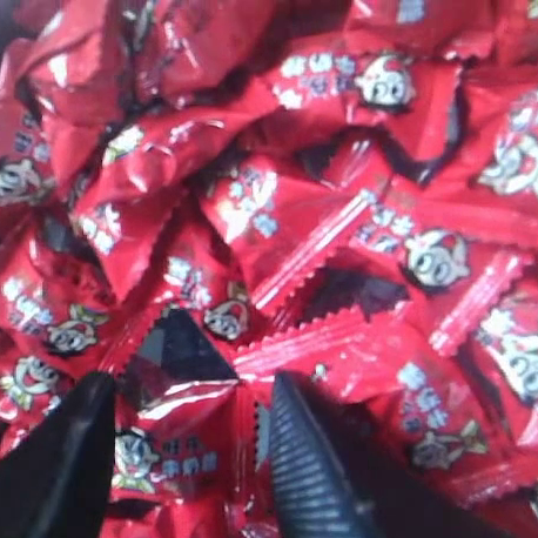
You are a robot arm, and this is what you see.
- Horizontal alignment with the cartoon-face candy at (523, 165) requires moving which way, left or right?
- Right
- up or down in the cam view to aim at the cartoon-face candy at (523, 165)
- Up
